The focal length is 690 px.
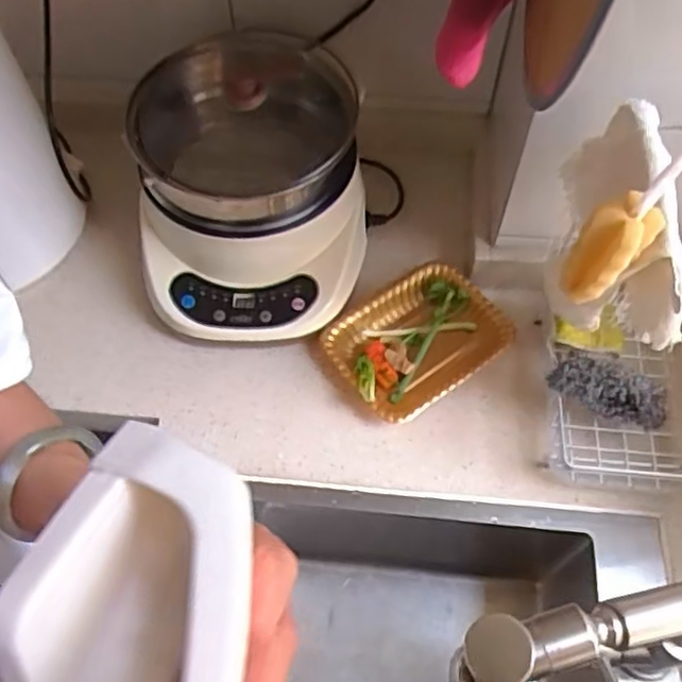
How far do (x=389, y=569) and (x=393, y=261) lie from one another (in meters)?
0.383

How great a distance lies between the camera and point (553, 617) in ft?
1.047

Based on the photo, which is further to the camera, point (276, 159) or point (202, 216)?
point (276, 159)

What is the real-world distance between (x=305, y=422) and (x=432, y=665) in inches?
12.75

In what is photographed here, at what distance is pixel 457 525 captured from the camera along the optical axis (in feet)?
2.260

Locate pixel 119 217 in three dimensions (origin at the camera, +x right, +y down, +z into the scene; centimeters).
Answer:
(-28.9, -16.2, 89.4)

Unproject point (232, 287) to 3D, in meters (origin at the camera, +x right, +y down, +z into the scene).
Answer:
(-0.121, -0.060, 0.760)

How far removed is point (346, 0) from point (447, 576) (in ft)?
2.419

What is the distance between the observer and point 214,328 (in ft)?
2.447

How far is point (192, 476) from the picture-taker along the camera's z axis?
0.220 metres

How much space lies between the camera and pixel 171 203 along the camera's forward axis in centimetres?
71.1

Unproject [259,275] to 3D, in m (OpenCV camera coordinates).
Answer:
(-0.090, -0.073, 0.761)

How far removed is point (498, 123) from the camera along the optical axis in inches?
34.19

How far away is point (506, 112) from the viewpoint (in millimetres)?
853

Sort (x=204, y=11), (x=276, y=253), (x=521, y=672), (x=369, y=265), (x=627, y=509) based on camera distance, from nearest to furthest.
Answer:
(x=521, y=672) → (x=627, y=509) → (x=276, y=253) → (x=369, y=265) → (x=204, y=11)

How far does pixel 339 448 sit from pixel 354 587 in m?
0.216

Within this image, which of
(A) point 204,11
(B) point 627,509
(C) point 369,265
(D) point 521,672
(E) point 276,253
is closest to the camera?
(D) point 521,672

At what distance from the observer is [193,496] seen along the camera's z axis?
0.215m

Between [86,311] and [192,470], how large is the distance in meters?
0.679

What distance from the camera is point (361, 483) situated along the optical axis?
69.8 centimetres

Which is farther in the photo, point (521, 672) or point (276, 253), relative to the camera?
point (276, 253)

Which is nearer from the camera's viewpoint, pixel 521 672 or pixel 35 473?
pixel 521 672

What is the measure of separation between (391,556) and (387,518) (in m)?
0.151
